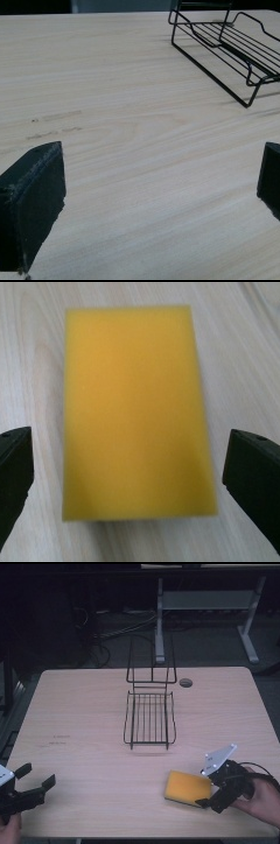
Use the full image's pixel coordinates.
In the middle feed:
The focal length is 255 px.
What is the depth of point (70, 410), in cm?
12.6
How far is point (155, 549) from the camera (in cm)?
14.0
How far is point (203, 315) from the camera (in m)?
0.176
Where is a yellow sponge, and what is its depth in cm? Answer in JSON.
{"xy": [137, 409], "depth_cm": 12.5}
